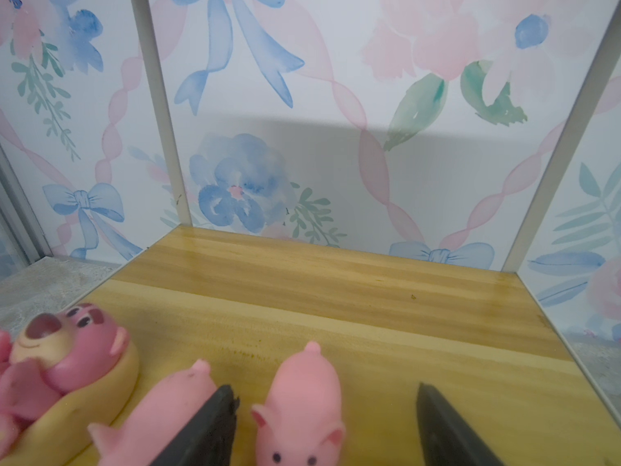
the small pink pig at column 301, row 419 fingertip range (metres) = 0.012
